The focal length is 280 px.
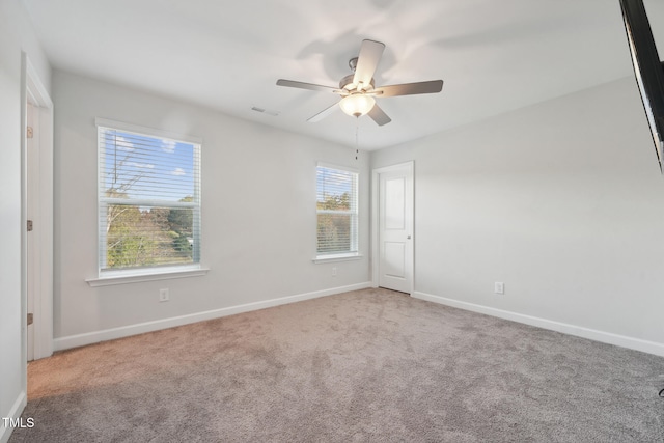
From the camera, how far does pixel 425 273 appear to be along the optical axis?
4.07 meters

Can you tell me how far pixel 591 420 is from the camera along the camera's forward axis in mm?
1596

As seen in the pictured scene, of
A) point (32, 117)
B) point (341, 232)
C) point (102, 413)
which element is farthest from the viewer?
point (341, 232)

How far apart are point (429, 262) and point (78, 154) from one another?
4115 millimetres

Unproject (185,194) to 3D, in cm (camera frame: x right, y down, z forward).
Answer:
(-160, -29, 308)

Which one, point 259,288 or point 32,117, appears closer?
point 32,117

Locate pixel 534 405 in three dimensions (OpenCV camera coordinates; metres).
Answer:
(1.24, 1.12, 1.73)

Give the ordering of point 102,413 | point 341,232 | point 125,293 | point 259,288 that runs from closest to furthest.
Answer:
1. point 102,413
2. point 125,293
3. point 259,288
4. point 341,232

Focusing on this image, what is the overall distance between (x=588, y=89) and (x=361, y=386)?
11.0ft

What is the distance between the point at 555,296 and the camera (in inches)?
114

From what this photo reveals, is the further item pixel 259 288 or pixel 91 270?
pixel 259 288

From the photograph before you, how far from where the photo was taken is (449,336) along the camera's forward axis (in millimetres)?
2750

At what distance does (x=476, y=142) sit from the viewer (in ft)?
11.6

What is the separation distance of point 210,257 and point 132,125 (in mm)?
1532

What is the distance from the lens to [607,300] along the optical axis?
261 centimetres

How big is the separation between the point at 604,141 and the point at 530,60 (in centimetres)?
116

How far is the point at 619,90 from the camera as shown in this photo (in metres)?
2.52

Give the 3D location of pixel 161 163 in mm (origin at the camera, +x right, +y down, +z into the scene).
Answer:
(-1774, -604, 2941)

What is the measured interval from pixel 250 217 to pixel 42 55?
7.15 ft

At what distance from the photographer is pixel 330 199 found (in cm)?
439

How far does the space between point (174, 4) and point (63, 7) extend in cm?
71

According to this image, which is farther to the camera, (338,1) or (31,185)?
(31,185)

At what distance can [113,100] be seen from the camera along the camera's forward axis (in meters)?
2.67
